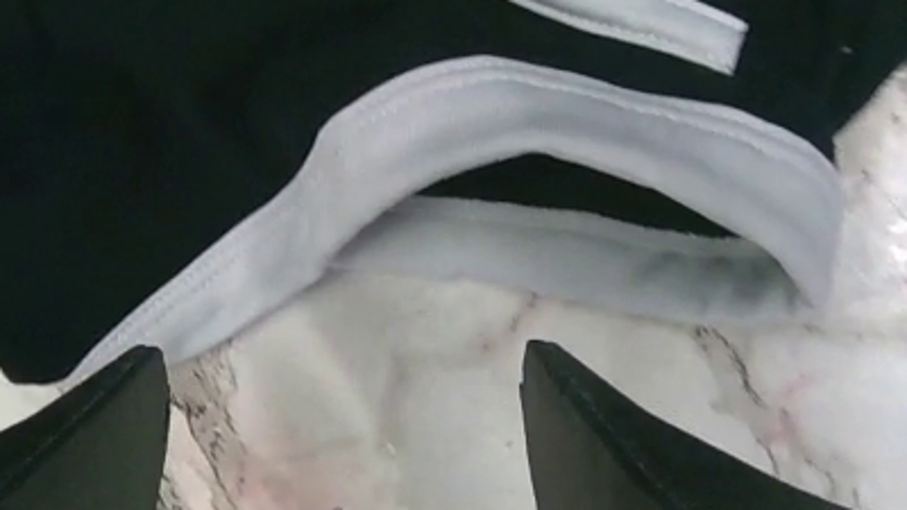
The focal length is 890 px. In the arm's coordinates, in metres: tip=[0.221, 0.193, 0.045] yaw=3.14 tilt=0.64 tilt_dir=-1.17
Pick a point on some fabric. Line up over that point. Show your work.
Fabric: pixel (173, 10)
Spot straight below the gripper: (395, 297)
Offset right in the picture ≈ -0.034 m
Offset up in the picture ≈ 0.057 m
Picture right, in the arm's axes = (cos(yaw), sin(yaw)) = (cos(3.14), sin(3.14)) = (-1.000, 0.002)
Picture up, in the arm's axes = (-sin(yaw), cos(yaw)) = (-0.002, -1.000)
Move = offset right * picture right + offset up * picture up = -0.034 * (-1.000, 0.002) + 0.057 * (-0.002, -1.000) = (0.034, -0.057) m
New position = tip + move = (0.221, 0.193) + (0.034, -0.057) = (0.255, 0.136) m
Length of the move = sqrt(0.034^2 + (-0.057)^2) = 0.066 m
Lined up before moving (within 0.02 m)? 0.066 >= 0.02, so no
